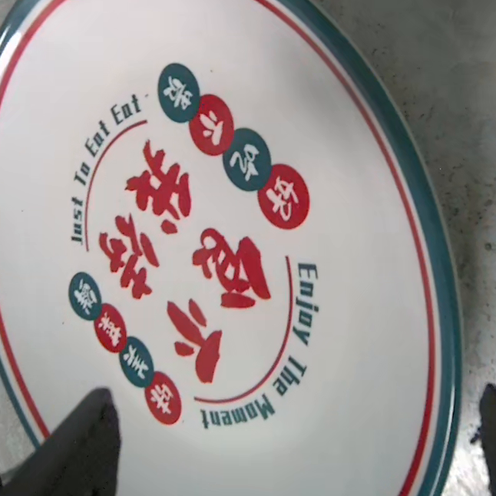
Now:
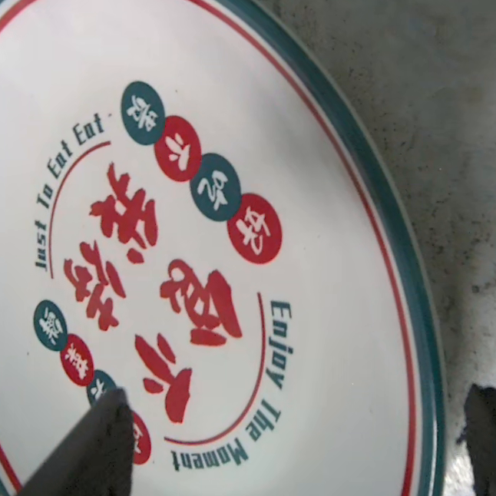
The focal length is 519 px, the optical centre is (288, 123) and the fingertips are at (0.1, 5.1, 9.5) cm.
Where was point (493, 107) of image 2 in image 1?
out of view
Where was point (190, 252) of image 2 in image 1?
[222, 221]
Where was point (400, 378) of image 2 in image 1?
[421, 330]
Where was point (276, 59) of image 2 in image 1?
[309, 35]
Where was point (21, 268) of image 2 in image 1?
[58, 242]
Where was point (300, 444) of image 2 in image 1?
[324, 398]
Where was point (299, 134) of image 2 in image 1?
[328, 106]
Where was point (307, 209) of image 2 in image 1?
[334, 177]
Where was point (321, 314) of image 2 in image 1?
[346, 273]
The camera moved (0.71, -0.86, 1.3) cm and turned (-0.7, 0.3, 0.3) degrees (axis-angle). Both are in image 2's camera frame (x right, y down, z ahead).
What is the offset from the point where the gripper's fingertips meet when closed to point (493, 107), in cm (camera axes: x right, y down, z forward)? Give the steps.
Match in image 1: out of view, so can't triangulate
Estimated depth: about 11.4 cm
Right of the camera = (x - centre x) * depth / focal length = (493 - 288) * 11.4 / 519 = 4.5 cm
Down from the camera = (y - centre y) * depth / focal length = (107 - 123) * 11.4 / 519 = -0.4 cm
Offset = (right, down, depth) - fingertips = (4.5, -0.4, 11.4) - (0.1, 5.1, 9.5) = (4.4, -5.5, 1.9) cm
Between the fingers? no
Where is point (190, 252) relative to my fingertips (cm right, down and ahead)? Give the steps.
Match in image 1: (222, 221)
Lens distortion: small
Without the rotation = (222, 221) rotated by (0.7, -0.3, -0.3) degrees = (220, 215)
Shift in y = 215 - 252 = -37 px
Pixels from centre = 215 - 123 = 92 px
Depth = (focal length * move down - pixels from centre * move ahead) / shift = (519 * (-0.86) - 92 * 1.3) / (-37) = (-446.34 - 119.6) / (-37) = -565.94 / (-37) = 15.3 cm
Right of the camera: about -2.9 cm
Down from the camera: about 3.6 cm
Offset = (right, down, depth) - fingertips = (-2.9, 3.6, 15.3) - (0.1, 5.1, 9.5) = (-3.0, -1.5, 5.8) cm
Between the fingers? no
